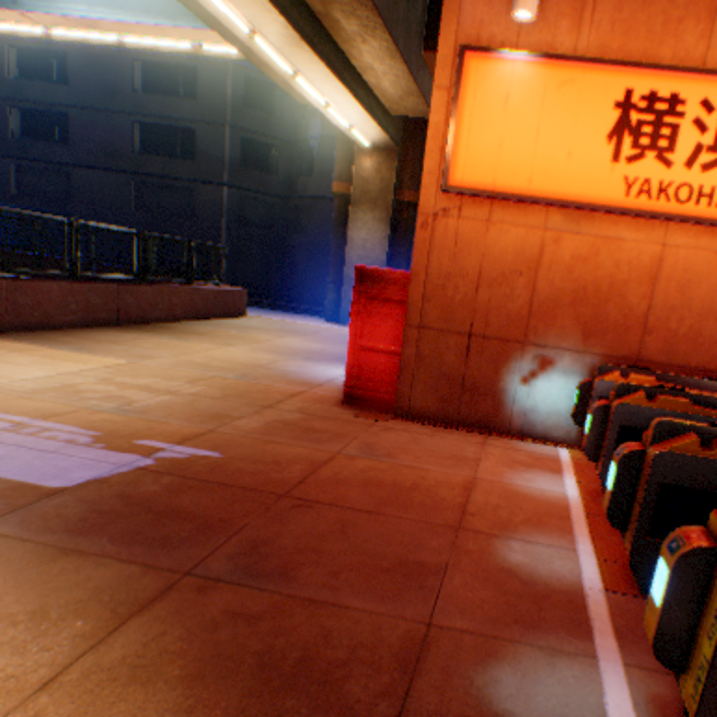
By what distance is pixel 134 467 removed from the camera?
216 inches

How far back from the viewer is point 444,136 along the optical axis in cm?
818

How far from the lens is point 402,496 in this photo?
210 inches

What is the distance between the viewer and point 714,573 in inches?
89.0

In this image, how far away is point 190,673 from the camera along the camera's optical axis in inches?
107

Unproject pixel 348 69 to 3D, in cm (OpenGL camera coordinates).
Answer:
(-8, 682, -1587)

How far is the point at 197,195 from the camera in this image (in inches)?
1427

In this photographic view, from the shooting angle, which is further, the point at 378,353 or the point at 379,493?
the point at 378,353

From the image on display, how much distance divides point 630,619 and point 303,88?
15.8 meters

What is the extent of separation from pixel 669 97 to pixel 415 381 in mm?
4689

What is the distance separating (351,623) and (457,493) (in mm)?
2574

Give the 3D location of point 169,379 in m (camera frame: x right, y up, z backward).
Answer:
(-2.77, -0.41, -9.50)

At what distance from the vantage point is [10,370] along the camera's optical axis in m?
8.91

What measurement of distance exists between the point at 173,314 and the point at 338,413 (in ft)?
32.5

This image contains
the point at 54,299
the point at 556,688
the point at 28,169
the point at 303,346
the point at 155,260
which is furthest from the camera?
the point at 28,169

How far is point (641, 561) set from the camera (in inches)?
148

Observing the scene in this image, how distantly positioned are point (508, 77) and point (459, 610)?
6.65 metres

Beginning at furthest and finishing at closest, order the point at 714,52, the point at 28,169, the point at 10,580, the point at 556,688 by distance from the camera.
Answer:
the point at 28,169, the point at 714,52, the point at 10,580, the point at 556,688

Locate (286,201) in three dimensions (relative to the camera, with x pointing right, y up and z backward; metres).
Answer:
(-3.83, 8.77, -37.48)

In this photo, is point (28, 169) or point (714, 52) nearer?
point (714, 52)

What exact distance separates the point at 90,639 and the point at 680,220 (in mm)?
7509

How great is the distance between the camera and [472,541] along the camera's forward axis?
4.47 meters

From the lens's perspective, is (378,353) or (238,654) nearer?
(238,654)
